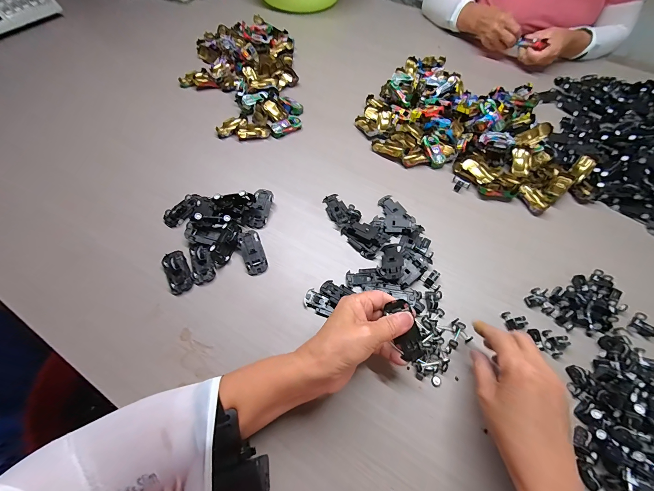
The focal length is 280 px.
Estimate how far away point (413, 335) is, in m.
0.307
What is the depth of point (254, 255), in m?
0.400
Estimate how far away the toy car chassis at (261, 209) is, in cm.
44.8
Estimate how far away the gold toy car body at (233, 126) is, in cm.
55.1
